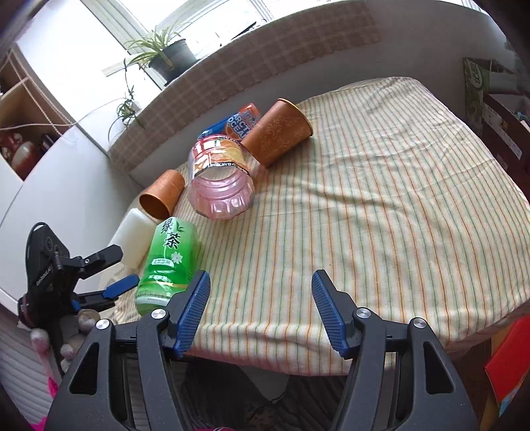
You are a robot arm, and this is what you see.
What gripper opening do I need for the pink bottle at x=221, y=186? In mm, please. Maybe 67 mm.
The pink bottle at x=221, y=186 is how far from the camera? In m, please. Close to 0.240 m.
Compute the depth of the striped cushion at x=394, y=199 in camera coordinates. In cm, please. That's 15.3 cm.
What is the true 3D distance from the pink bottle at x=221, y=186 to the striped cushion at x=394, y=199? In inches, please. About 7.4 in apart.
